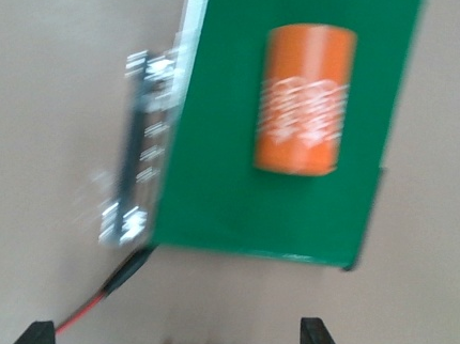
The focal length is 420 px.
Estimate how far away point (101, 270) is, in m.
0.326
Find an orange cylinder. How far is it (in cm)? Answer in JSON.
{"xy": [308, 55], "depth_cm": 23.9}
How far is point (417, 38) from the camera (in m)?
0.358
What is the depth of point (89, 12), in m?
0.294
